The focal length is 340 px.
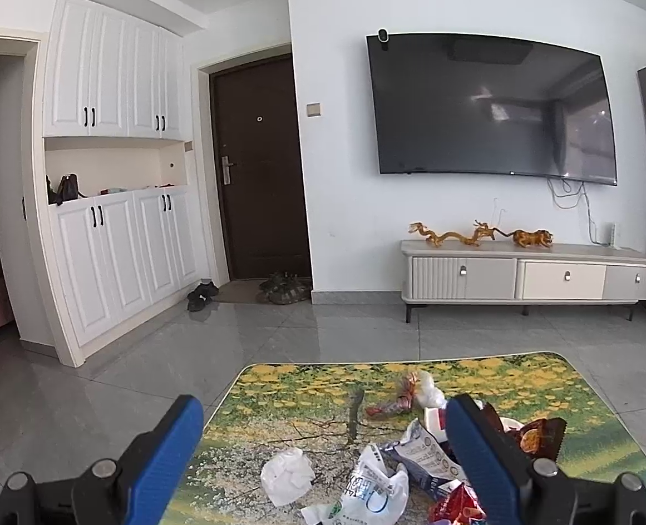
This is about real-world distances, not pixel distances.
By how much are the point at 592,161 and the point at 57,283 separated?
320.8 cm

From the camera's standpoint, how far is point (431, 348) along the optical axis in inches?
59.96

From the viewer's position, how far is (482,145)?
174.6cm

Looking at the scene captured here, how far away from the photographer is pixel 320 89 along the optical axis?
197.2 cm

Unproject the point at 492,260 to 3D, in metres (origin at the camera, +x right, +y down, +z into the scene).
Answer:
(0.891, -0.029, 1.648)

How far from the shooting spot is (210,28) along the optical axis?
2.40 meters

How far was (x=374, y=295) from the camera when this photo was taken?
2153 millimetres

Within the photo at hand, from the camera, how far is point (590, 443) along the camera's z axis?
0.933 feet

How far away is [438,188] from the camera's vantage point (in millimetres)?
1904

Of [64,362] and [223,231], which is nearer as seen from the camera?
[64,362]

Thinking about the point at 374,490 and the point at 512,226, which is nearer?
the point at 374,490

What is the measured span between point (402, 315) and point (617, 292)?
1.39 meters

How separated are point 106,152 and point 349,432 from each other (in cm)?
252.5

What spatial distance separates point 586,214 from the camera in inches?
66.73

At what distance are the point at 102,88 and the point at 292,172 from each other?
1.65 m

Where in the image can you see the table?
[606, 428]

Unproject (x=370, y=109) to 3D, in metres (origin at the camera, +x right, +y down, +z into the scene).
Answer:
(0.282, -0.938, 1.922)

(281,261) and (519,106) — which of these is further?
(281,261)
